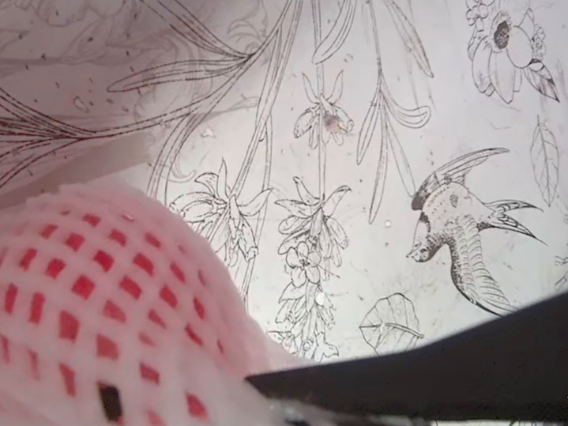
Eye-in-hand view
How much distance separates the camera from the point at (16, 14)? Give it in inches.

7 inches

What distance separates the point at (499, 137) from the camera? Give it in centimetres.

36 centimetres

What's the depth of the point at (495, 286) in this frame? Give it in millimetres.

354 millimetres

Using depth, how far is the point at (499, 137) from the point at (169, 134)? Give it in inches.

10 inches

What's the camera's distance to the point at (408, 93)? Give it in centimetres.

31 centimetres

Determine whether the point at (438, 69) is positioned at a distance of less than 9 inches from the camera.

no

